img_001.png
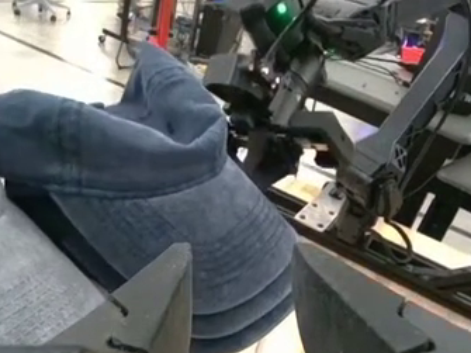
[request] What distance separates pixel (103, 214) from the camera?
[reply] Approx. 25.9 cm
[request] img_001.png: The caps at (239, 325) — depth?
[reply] Approx. 27.4 cm
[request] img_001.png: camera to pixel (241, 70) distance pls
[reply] Approx. 40.2 cm
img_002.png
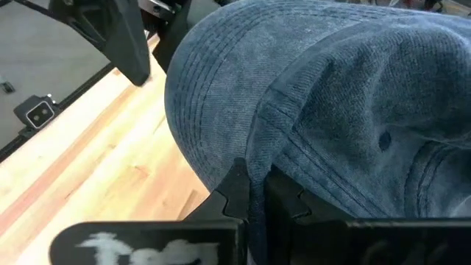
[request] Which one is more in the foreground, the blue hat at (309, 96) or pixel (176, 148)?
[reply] The blue hat at (309, 96)
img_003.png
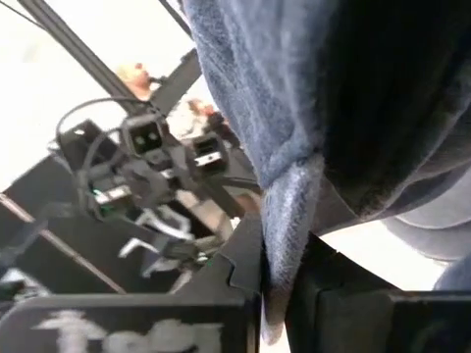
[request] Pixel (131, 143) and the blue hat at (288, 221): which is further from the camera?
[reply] Pixel (131, 143)
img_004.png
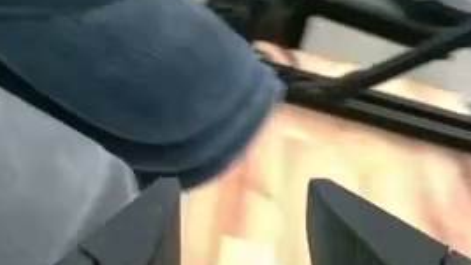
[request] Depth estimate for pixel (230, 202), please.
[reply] Approx. 56.3 cm
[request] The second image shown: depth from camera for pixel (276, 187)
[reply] Approx. 7.8 cm
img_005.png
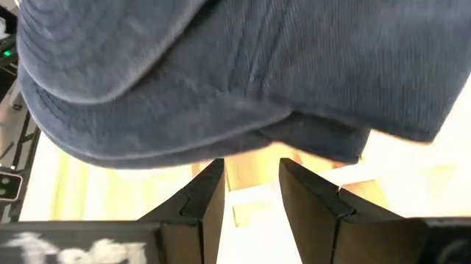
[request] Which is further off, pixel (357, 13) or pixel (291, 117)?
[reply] Pixel (291, 117)
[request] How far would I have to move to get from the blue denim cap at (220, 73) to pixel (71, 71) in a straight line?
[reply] Approx. 6.3 cm
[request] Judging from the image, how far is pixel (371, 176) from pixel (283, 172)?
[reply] Approx. 16.7 cm
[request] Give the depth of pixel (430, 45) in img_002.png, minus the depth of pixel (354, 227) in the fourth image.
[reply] 2.6 cm
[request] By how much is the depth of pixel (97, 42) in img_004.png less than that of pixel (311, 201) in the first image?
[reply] 49.0 cm
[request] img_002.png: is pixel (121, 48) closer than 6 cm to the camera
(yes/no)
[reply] No
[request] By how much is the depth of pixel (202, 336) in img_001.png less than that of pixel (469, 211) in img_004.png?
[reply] 39.2 cm
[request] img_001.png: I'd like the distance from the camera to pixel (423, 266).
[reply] Approx. 69.9 cm
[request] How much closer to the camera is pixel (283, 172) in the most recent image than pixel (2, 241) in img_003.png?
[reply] 224.2 cm
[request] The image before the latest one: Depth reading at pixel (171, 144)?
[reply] Approx. 28.5 cm
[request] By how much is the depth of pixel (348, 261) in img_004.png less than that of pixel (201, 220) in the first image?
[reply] 18.9 cm
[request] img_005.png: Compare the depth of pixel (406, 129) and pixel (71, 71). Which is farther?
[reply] Pixel (71, 71)
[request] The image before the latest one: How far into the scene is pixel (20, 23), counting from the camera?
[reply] Approx. 24.9 cm
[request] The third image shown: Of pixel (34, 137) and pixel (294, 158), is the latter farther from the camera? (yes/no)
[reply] No
